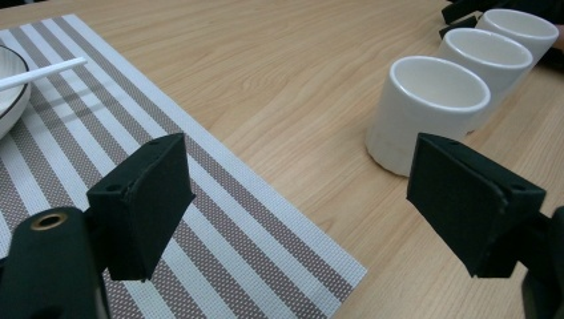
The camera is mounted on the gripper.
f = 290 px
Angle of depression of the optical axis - 48°
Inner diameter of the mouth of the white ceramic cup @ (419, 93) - 0.059m
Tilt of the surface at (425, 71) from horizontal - 78°
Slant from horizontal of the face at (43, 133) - 0°
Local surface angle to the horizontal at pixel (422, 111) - 89°
